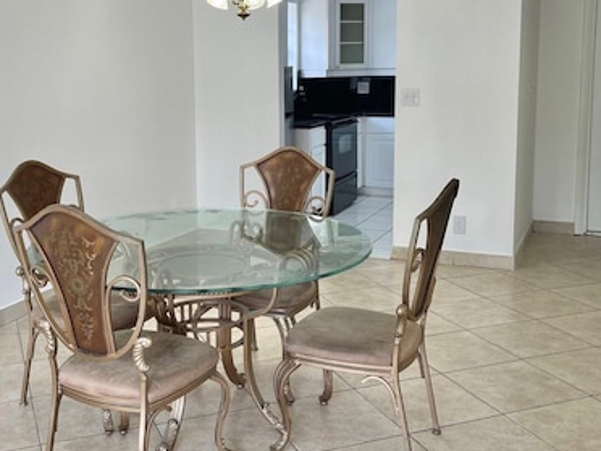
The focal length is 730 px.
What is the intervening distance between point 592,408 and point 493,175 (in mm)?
2037

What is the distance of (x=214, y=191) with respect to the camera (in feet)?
18.0

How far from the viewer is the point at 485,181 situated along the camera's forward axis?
4.76 metres

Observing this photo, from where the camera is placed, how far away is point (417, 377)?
10.6 ft

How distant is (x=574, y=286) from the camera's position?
178 inches

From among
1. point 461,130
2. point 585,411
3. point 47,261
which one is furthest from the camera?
point 461,130

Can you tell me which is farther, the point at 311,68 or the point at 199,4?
the point at 311,68

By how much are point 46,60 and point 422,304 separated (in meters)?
2.51

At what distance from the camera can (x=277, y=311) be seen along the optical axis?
9.37 ft

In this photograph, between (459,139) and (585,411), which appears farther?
(459,139)

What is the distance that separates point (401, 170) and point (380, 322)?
2409 mm

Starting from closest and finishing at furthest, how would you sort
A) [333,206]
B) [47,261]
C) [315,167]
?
[47,261], [315,167], [333,206]

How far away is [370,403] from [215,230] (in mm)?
946

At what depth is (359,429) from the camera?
9.16 ft

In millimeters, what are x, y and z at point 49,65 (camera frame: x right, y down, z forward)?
(-1373, -872, 3879)

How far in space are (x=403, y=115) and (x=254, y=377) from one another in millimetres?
2492

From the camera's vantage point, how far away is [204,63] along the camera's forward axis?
528 centimetres

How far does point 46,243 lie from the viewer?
6.63 ft

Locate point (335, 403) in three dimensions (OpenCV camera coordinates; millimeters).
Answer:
(134, 700, 2998)

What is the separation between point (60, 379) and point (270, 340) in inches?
59.1

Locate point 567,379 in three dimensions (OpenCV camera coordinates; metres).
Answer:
(1.12, 0.64, 3.23)

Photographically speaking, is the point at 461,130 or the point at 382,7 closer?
the point at 461,130

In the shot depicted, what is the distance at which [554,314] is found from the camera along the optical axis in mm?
4038
